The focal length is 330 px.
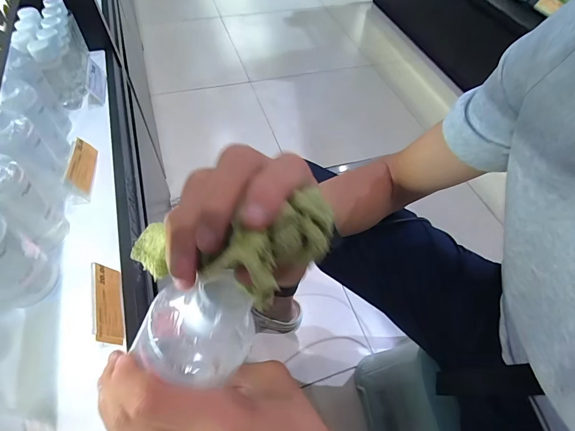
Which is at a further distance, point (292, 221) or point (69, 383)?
point (69, 383)

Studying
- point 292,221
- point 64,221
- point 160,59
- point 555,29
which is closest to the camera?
point 292,221

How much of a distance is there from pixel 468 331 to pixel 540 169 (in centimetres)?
28.4

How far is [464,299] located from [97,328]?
18.09 inches

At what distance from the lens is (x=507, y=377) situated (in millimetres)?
385

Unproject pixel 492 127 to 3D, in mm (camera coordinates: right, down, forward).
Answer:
(181, -78, 293)

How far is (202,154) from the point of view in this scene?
1.388m

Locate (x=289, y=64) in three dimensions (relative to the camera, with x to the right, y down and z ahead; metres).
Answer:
(0.009, -0.724, 1.596)

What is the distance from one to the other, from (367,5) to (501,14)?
107.5cm

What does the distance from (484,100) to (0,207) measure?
1.583 feet

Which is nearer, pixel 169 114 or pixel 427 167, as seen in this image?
pixel 427 167

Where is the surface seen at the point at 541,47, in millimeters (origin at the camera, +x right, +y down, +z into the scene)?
(184, -122, 241)

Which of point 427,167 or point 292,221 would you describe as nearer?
point 292,221

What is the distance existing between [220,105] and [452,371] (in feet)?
4.026

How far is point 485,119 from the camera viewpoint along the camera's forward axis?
29.6cm

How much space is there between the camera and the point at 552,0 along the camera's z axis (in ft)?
3.550

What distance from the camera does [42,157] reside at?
0.410 metres

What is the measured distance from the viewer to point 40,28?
51.8cm

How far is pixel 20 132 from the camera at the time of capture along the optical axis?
38.1cm

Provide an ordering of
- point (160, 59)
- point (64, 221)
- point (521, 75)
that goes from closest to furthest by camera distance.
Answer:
point (521, 75) → point (64, 221) → point (160, 59)

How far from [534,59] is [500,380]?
344mm

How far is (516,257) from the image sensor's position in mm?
301

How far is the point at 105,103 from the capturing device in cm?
57.5
